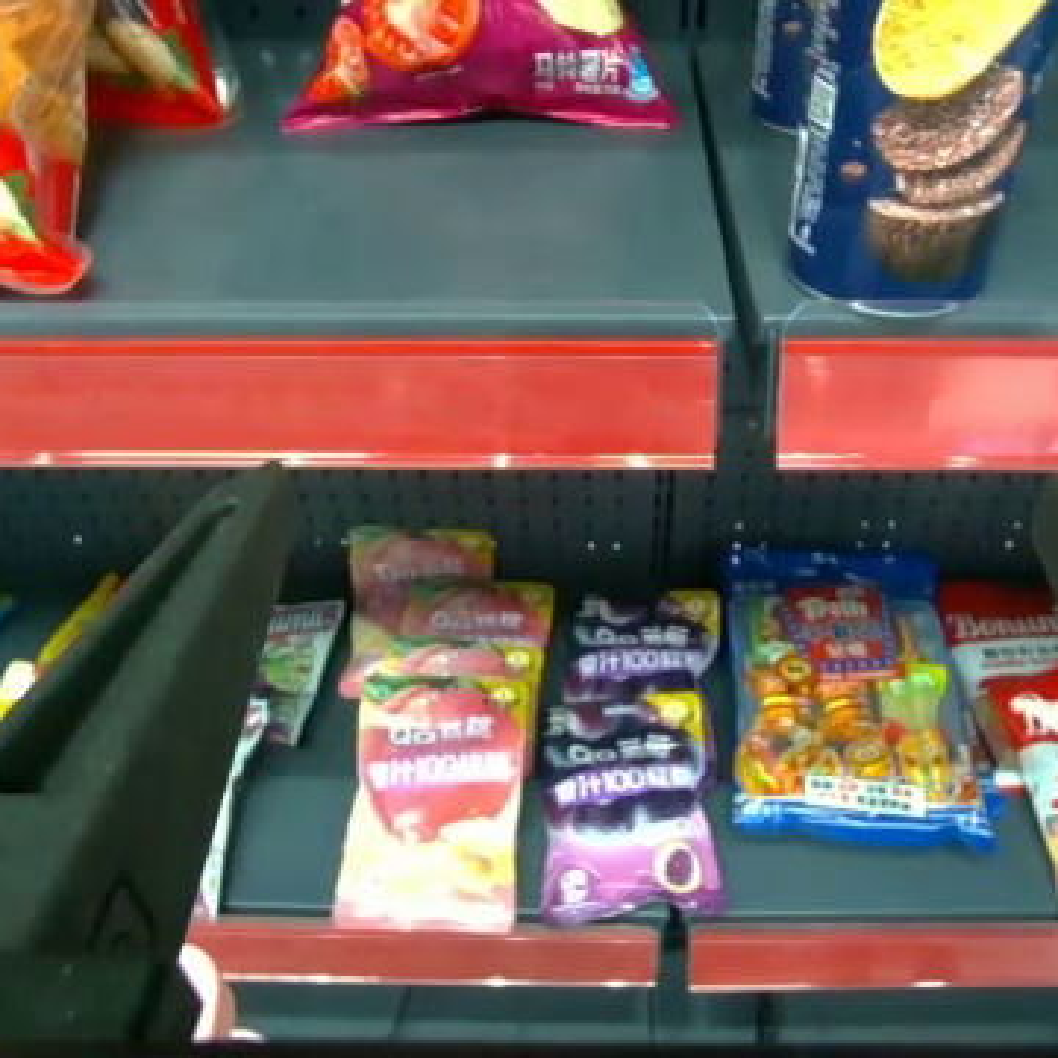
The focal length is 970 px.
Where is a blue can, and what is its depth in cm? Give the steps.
Position in the image: (930, 63)
Endpoints: (805, 137), (1015, 162)
Span in pixels = √((1015 − 805)² + (162 − 137)²) = 211 px
Physical span ≈ 6.0 cm
Depth = focal length × physical span ÷ span in pixels = 970 × 6.0 ÷ 211 = 27.6 cm
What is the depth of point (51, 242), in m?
0.31
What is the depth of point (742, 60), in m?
0.48
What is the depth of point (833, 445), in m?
0.30
